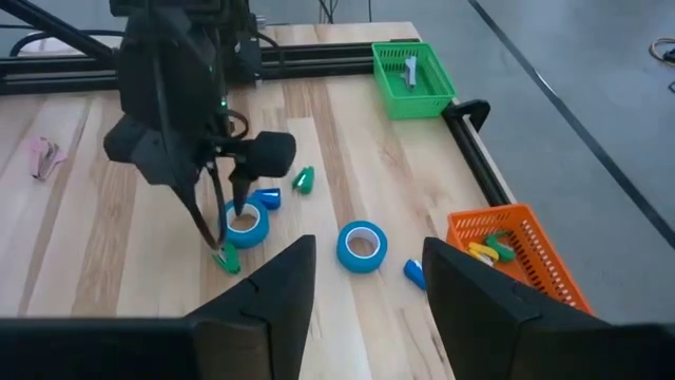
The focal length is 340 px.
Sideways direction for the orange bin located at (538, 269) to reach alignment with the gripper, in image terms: left.
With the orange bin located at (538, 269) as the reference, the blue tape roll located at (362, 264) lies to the left in the picture.
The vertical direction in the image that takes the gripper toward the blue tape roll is down.
